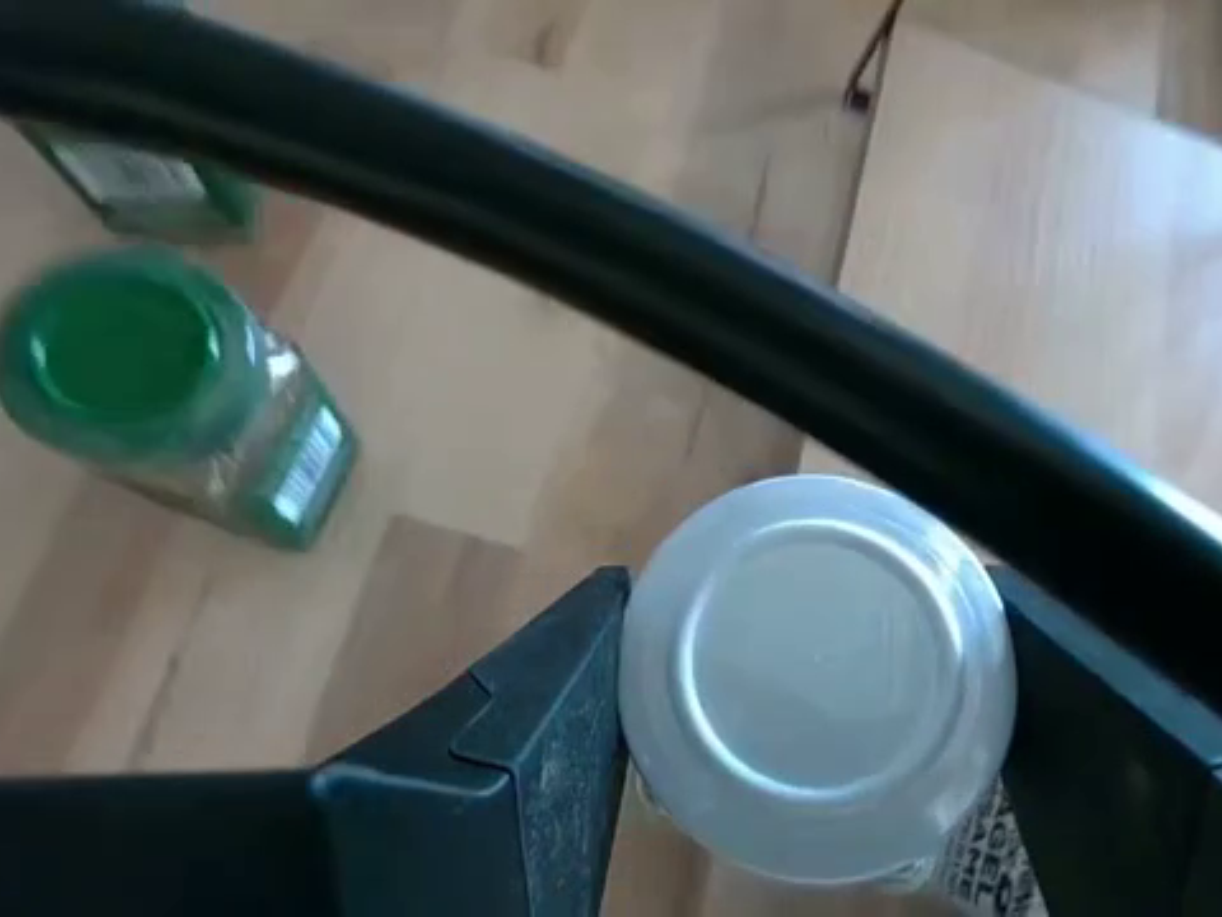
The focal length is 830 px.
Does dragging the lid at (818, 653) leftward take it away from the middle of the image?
No
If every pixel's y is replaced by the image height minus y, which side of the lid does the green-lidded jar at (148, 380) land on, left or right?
Left
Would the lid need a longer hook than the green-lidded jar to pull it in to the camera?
No
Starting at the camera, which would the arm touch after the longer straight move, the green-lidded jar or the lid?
The green-lidded jar
